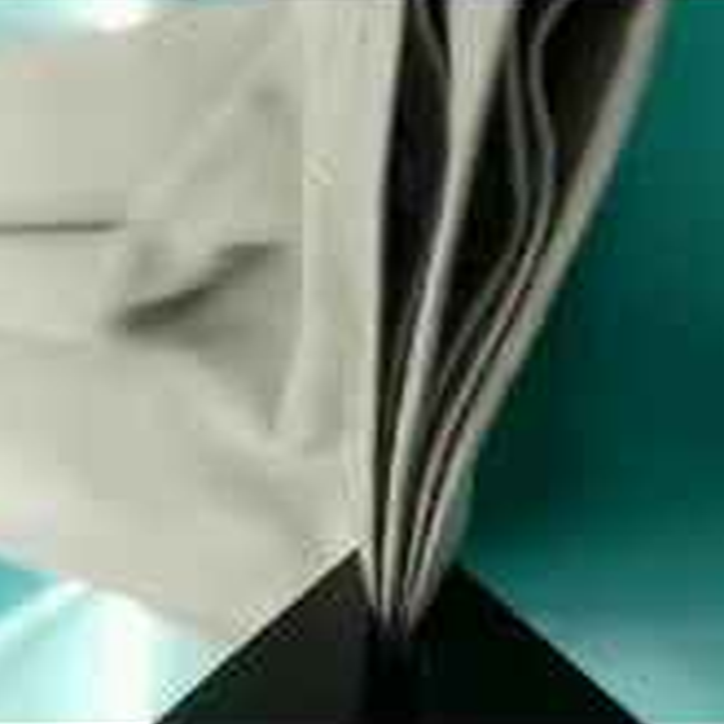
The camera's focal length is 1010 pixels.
1. I'm checking: point x=449, y=660 further than 0.2 m from the camera? Return a boolean.
false
2. What's the distance between point x=449, y=660 and point x=528, y=695 (meters)?
about 0.013 m
3. Given 0.3 m, is point x=528, y=695 nearer the camera than that? Return a boolean.
true
4. Point x=221, y=673 and point x=296, y=677: distance (meters)?
about 0.009 m
